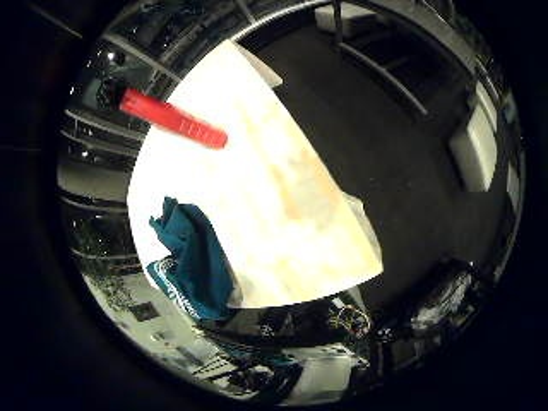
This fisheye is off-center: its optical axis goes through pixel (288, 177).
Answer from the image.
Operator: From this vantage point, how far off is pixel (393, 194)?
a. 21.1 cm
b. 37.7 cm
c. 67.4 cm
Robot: c. 67.4 cm
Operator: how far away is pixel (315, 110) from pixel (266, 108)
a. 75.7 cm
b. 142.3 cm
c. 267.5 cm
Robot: a. 75.7 cm
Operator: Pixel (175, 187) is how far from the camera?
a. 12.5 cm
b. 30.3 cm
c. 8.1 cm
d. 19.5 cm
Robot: b. 30.3 cm
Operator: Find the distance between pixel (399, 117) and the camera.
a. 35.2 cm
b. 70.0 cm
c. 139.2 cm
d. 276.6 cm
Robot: b. 70.0 cm
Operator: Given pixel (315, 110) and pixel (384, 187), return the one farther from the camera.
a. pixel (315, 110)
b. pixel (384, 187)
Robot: a. pixel (315, 110)
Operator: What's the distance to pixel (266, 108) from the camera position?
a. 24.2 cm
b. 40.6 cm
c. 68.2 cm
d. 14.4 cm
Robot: a. 24.2 cm
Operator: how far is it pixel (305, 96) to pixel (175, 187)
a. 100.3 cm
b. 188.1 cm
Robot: a. 100.3 cm
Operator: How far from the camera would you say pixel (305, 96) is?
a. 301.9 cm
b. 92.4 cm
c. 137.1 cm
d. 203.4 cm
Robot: b. 92.4 cm
